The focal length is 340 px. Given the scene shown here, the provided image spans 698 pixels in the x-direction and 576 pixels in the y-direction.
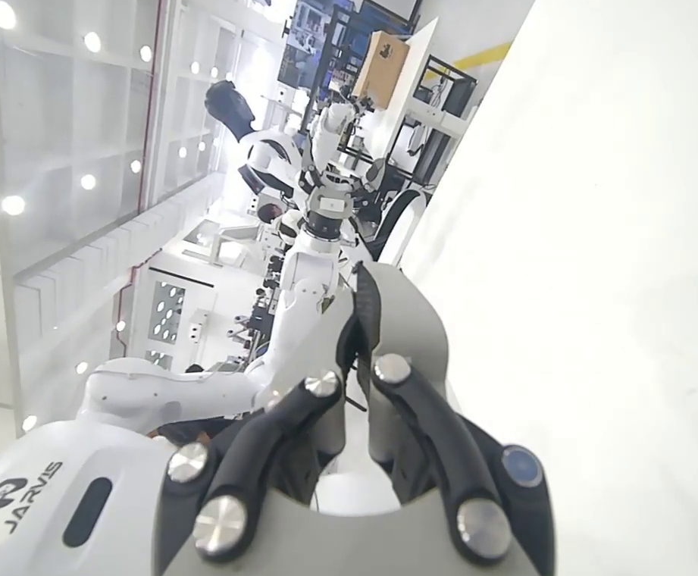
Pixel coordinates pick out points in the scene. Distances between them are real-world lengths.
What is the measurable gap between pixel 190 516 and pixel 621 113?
0.417 meters

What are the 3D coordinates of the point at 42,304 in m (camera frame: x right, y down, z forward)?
(-3.404, 0.183, 4.157)

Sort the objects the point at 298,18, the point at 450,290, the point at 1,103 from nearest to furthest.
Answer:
the point at 450,290 → the point at 1,103 → the point at 298,18

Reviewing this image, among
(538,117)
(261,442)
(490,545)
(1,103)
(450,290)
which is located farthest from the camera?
(1,103)

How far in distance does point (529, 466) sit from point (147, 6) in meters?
5.946

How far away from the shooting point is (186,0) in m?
4.712

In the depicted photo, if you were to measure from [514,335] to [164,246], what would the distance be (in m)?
6.122

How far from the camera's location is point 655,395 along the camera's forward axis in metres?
0.208

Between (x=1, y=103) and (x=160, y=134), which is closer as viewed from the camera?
(x=1, y=103)

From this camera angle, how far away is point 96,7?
12.290ft

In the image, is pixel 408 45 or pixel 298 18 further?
pixel 298 18

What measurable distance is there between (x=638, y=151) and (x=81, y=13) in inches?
202.60

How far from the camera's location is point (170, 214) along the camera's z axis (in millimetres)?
5452

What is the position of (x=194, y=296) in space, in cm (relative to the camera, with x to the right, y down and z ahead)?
(-240.3, 13.8, 558.1)

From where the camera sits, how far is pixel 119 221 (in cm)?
512.6

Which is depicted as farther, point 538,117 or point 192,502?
point 538,117

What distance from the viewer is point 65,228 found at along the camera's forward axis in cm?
436.2

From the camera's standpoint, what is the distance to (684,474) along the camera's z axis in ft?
0.596

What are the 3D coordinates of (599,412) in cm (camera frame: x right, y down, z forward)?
(19.4, 9.6, 24.1)

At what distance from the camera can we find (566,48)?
402mm

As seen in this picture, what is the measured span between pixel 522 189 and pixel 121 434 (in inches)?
24.19

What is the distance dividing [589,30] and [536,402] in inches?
16.91

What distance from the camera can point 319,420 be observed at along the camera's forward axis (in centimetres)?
8.2
